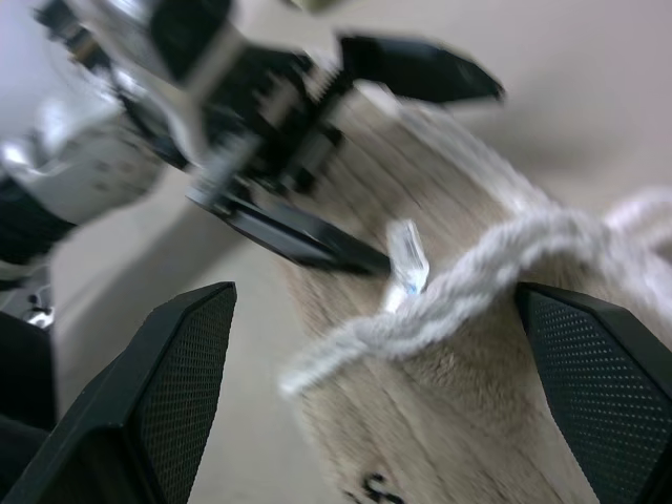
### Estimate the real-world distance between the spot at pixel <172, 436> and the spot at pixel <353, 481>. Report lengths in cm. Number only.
10.2

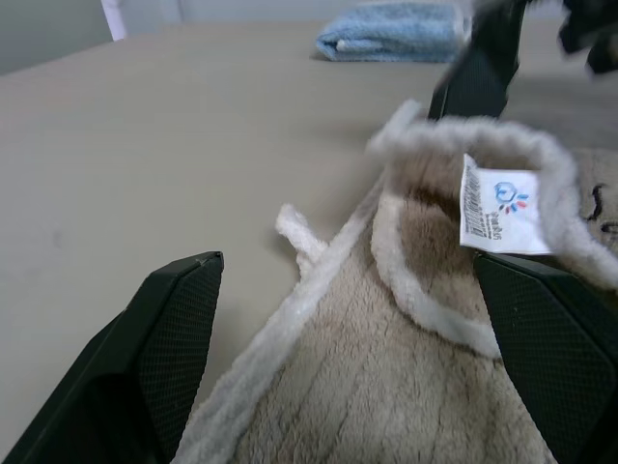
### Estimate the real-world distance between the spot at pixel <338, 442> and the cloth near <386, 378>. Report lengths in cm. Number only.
2.5

